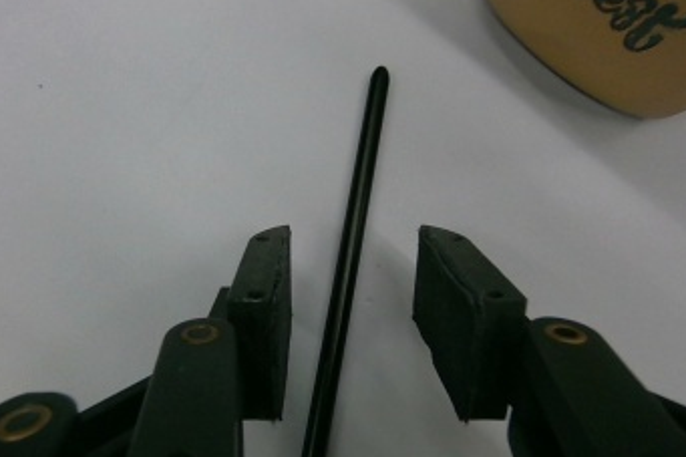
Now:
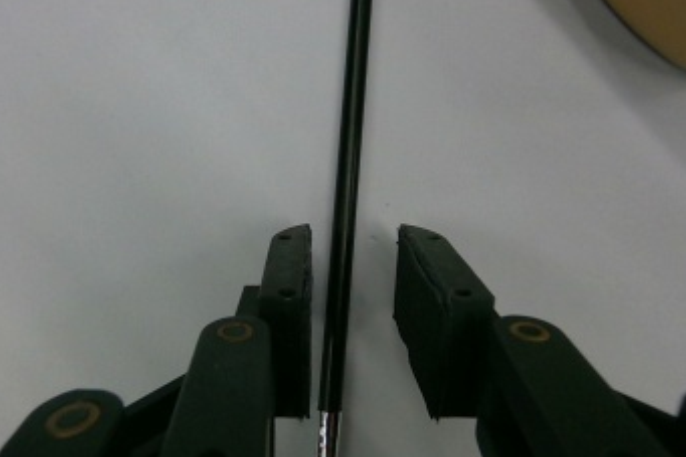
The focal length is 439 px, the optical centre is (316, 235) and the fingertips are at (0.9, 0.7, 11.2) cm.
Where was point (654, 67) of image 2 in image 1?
[600, 115]
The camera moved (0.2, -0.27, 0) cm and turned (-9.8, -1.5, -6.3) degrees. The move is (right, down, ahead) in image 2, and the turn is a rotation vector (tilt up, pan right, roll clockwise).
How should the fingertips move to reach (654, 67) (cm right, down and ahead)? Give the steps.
Match in image 1: (600, 115)
Lens distortion: small, but the parallax is too slight for a reliable depth
Depth: about 12.1 cm
Right of the camera = (x - centre x) * depth / focal length = (654 - 316) * 12.1 / 439 = 9.3 cm
Down from the camera = (y - centre y) * depth / focal length = (67 - 235) * 12.1 / 439 = -4.6 cm
Offset = (right, down, depth) - fingertips = (9.3, -4.6, 12.1) - (0.9, 0.7, 11.2) = (8.4, -5.3, 0.9) cm
If I closed now, would that point be between the fingertips? no
